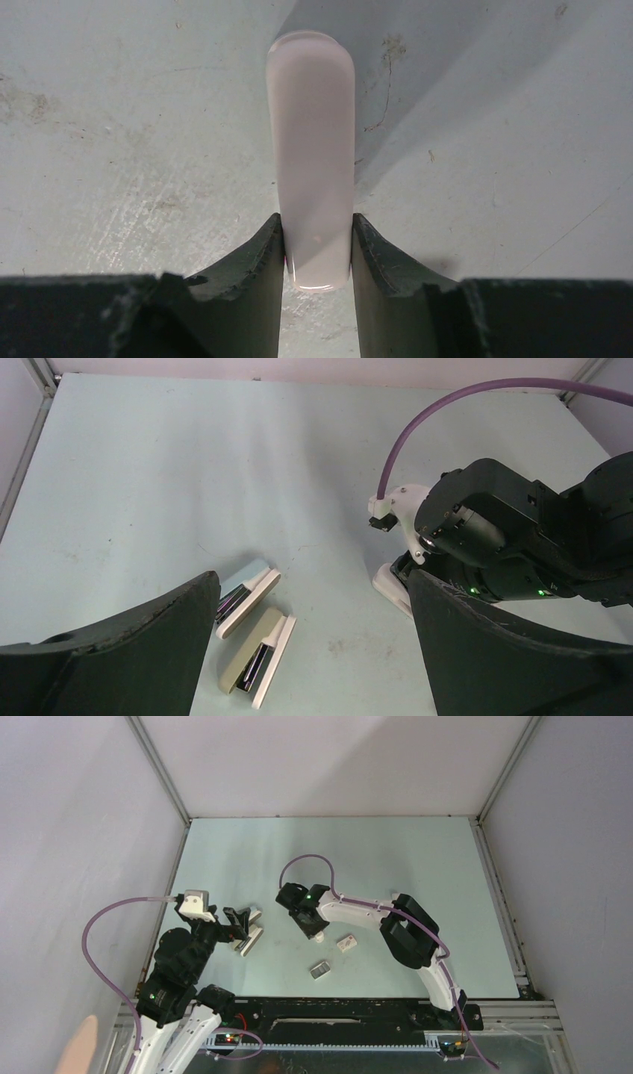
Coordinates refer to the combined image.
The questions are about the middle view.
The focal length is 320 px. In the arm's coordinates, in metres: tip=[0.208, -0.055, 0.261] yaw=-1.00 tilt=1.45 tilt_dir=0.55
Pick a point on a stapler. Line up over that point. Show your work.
Stapler: pixel (389, 583)
Spot straight below the gripper: (282, 672)
Gap right in the picture: about 0.132 m
Gap up in the picture: about 0.109 m
Picture right, in the arm's axes = (cos(yaw), sin(yaw)) = (cos(-1.00), sin(-1.00)) = (0.540, -0.841)
Picture up, in the arm's axes = (-sin(yaw), cos(yaw)) = (0.841, 0.540)
Move = gap right * picture right + gap up * picture up = 0.132 * (0.540, -0.841) + 0.109 * (0.841, 0.540) = (0.163, -0.052) m
Target = tip + move = (0.208, -0.055) + (0.163, -0.052) = (0.371, -0.107) m
Distance to move = sqrt(0.163^2 + (-0.052)^2) = 0.171 m
Lined up already (within 0.02 m)? 0.171 >= 0.02, so no
